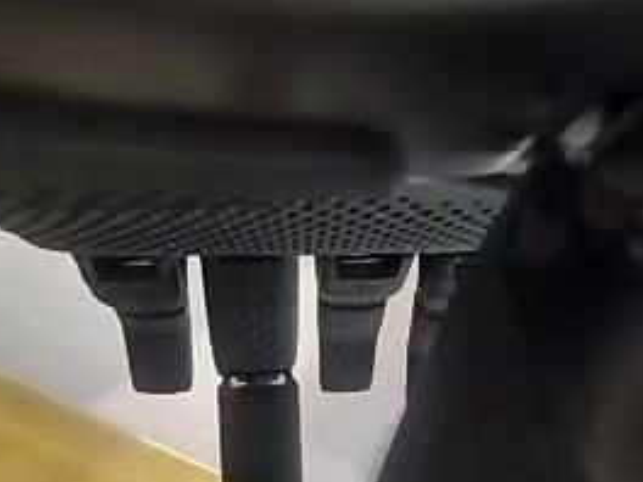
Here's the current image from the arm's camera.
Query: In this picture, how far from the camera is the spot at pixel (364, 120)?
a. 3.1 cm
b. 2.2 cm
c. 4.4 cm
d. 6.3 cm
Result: d
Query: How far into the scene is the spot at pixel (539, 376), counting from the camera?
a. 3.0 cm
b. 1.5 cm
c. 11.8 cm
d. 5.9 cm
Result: d
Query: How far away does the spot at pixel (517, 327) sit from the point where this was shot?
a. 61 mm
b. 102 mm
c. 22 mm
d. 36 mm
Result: a
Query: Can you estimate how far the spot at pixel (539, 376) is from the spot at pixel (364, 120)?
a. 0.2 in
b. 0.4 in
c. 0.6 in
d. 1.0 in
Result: d
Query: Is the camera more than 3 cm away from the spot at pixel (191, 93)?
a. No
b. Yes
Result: b
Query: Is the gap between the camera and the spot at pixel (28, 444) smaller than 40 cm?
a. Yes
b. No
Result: a
